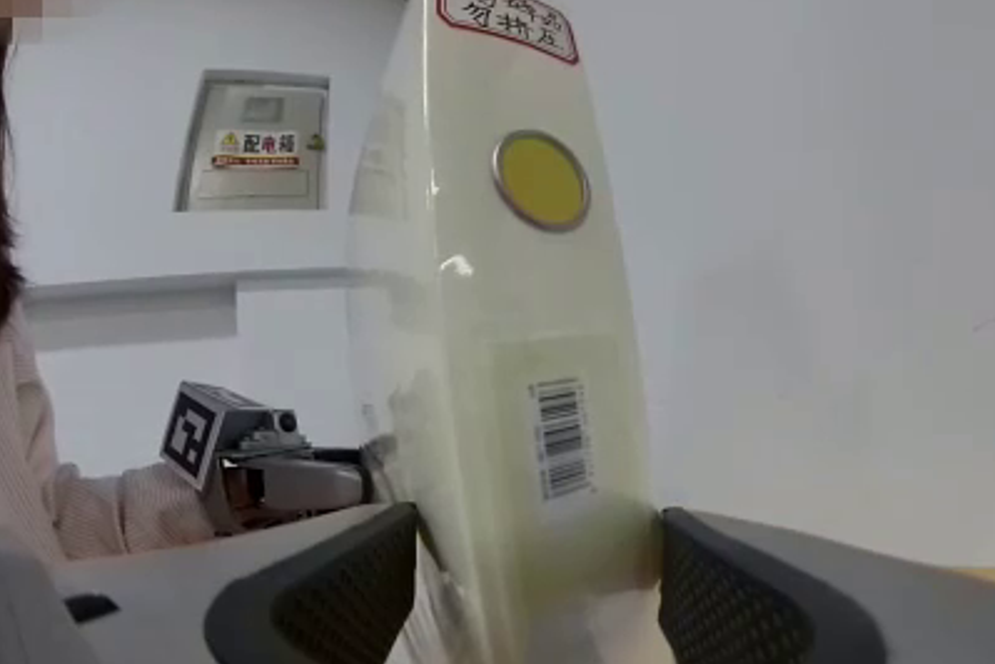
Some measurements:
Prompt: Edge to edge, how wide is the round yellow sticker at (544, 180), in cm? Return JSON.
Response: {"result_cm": 2.7}

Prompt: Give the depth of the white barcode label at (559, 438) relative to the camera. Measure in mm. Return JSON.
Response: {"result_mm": 81}

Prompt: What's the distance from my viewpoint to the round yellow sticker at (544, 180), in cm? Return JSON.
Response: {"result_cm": 8.8}

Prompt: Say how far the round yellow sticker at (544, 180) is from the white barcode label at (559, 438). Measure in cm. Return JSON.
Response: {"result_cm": 6.0}

